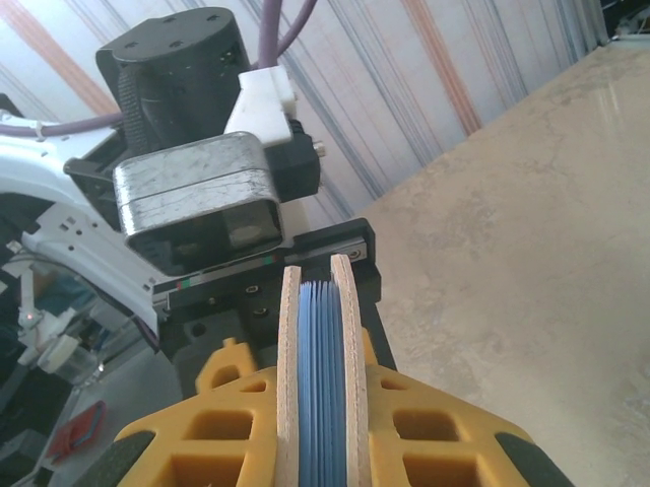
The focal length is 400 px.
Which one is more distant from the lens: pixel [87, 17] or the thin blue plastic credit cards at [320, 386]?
Pixel [87, 17].
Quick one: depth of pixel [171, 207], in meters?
Around 0.10 meters.
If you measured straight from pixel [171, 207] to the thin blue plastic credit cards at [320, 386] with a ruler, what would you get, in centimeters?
Around 6 centimeters.
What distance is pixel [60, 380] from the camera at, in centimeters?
Around 103 centimeters.
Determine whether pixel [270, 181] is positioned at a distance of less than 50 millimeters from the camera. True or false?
False.
